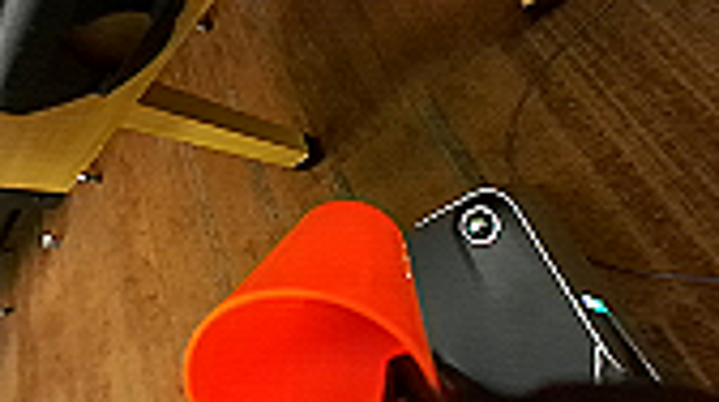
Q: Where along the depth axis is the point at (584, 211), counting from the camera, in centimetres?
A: ~75.4 cm.
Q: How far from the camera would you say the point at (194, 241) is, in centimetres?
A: ~151.8 cm.
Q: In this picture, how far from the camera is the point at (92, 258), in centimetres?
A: ~209.8 cm.
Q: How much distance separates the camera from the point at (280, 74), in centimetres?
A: ~131.3 cm.
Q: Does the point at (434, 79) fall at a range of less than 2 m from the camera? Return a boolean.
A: True
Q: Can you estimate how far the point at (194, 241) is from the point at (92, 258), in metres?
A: ~1.004 m.
